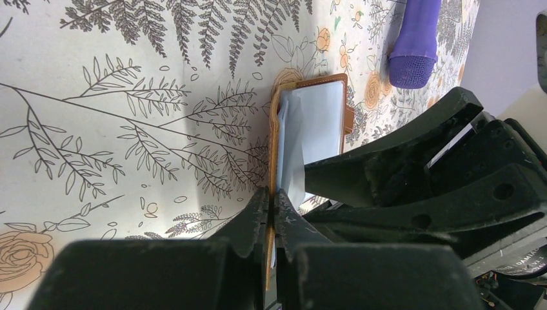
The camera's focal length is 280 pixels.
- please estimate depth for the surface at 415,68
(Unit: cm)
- The surface at 415,68 is at a depth of 29 cm.
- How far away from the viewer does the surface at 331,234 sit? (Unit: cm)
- Judging by eye, the surface at 331,234 is 15 cm from the camera.
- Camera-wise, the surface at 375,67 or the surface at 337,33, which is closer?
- Looking at the surface at 375,67 and the surface at 337,33, the camera sits closer to the surface at 337,33.
